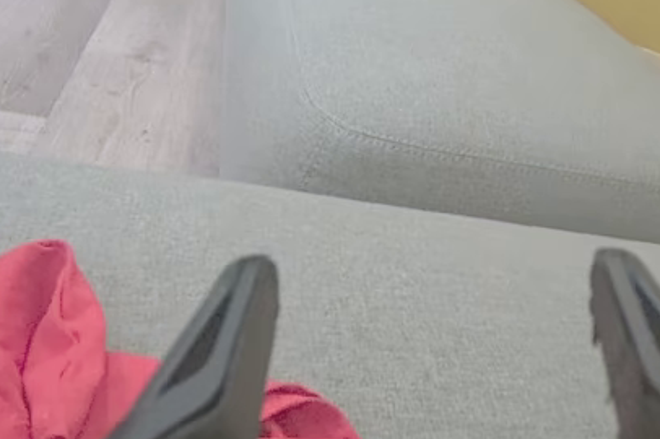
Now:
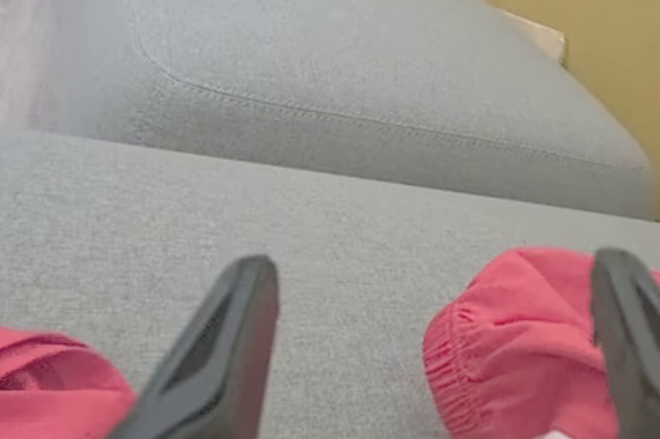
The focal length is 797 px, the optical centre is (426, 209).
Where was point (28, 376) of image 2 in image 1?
[274, 425]
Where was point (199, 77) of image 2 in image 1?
[363, 125]
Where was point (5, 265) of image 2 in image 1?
hidden
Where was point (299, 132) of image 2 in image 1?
[457, 177]
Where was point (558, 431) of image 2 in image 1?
out of view
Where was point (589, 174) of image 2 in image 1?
out of view
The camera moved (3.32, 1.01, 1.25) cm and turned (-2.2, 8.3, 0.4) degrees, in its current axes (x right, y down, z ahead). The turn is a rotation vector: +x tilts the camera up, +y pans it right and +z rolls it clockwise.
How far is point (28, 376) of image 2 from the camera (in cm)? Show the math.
In image 1: (274, 425)
Lens distortion: small
Corrected for the turn = (274, 425) rotated by (2.2, -8.3, -0.4) degrees = (154, 402)
Parallax in x = 154 − 28 = 126 px
Pixels from centre = 154 − 426 = -272 px
Depth = (focal length × move right − pixels from centre × move ahead) / parallax = (797 × 3.32 − (-272) × 1.25) / 126 = (2646.04 − (-340)) / 126 = 2986.04 / 126 = 23.7 cm
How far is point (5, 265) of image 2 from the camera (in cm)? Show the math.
In image 1: hidden, so can't triangulate
Depth ≈ 29.2 cm
